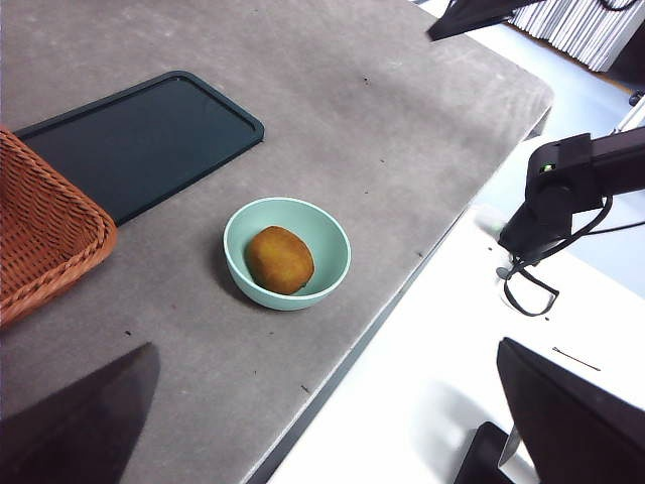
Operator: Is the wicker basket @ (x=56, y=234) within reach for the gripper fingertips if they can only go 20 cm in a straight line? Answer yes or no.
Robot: No.
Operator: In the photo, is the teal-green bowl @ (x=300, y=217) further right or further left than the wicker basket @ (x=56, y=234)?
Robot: right
